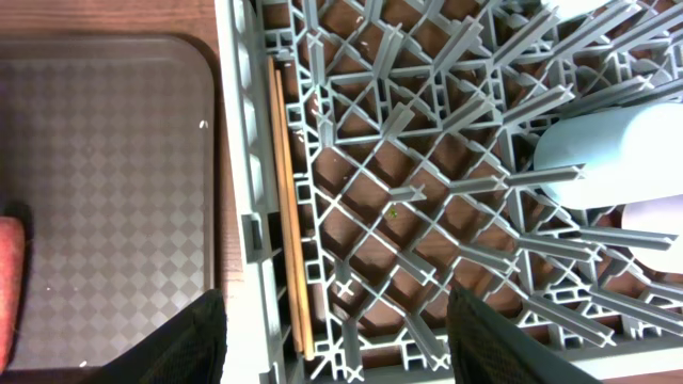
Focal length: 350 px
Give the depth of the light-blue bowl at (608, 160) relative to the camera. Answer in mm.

Around 219 millimeters.

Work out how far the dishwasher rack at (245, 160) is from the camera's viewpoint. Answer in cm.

Maybe 21.1 centimeters.

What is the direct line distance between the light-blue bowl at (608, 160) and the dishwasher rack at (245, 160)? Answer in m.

Around 0.229 meters, point to point.

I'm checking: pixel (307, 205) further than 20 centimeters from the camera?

yes

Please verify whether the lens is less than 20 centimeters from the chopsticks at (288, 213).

no

